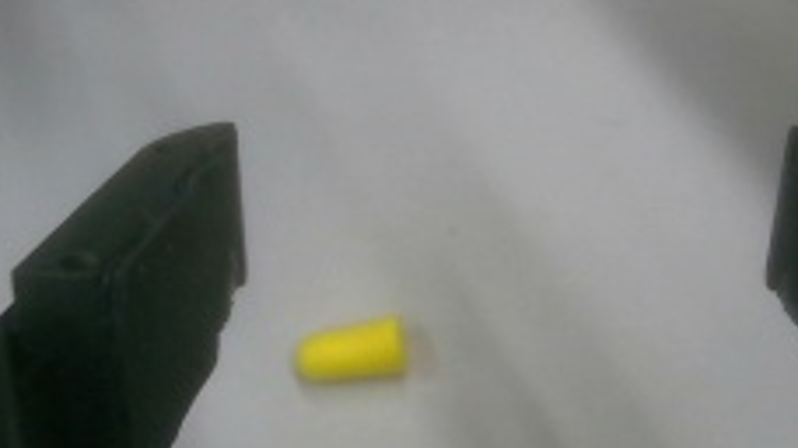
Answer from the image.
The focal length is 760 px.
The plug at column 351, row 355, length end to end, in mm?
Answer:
25 mm
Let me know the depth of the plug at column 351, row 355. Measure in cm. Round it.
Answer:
16 cm
